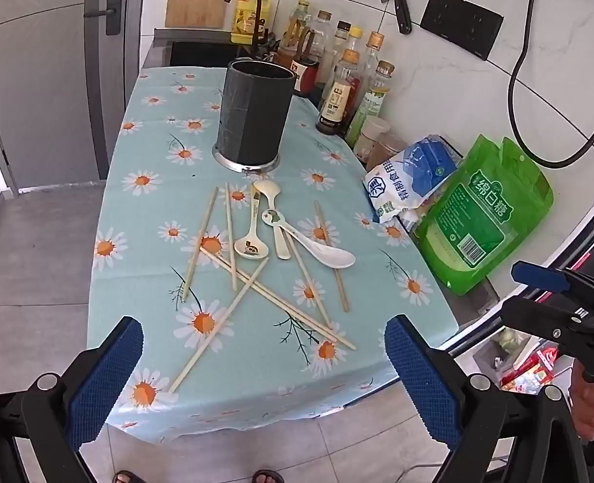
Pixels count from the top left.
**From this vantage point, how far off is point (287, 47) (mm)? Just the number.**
764

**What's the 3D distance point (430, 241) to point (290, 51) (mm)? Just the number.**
675

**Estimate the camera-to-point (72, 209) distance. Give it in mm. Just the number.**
1324

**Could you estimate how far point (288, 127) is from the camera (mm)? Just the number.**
625

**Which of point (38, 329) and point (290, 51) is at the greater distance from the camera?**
point (38, 329)

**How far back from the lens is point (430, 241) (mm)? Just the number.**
457

